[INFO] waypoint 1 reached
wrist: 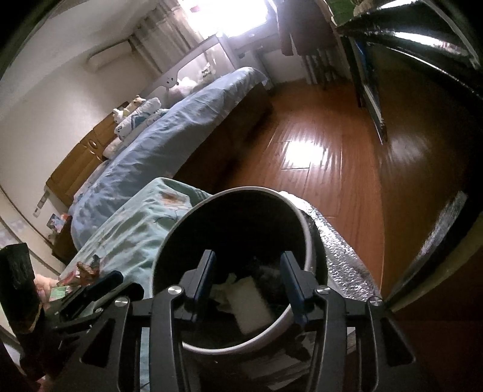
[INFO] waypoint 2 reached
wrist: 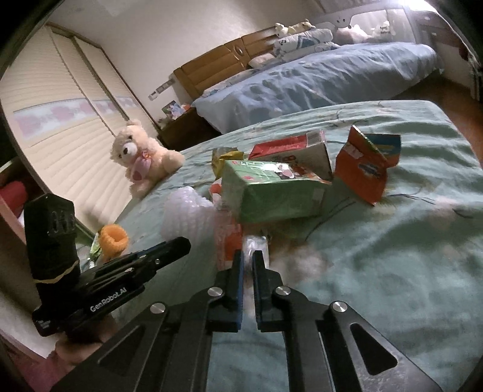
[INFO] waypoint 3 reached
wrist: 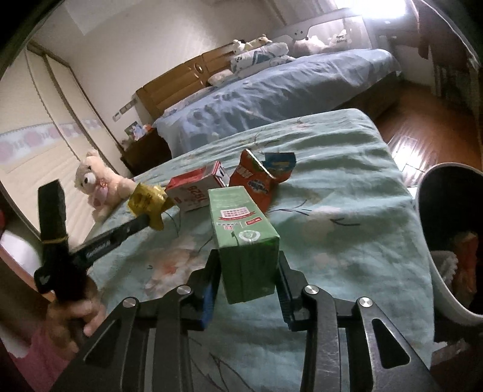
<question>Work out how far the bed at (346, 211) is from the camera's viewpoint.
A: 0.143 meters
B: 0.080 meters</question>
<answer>A</answer>
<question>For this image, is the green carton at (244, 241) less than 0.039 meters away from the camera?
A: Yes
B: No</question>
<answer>B</answer>
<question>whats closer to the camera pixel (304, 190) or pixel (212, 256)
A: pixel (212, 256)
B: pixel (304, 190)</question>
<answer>A</answer>
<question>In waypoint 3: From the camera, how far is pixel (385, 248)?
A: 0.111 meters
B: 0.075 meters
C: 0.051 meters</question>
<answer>A</answer>
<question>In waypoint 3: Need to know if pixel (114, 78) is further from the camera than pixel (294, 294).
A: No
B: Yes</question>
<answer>B</answer>
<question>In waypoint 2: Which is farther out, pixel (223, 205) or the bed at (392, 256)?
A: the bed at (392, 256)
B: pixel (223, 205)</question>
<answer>B</answer>
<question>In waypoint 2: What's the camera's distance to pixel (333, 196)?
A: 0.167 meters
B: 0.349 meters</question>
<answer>A</answer>
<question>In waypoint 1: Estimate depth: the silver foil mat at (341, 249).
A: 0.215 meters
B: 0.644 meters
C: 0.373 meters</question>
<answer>C</answer>
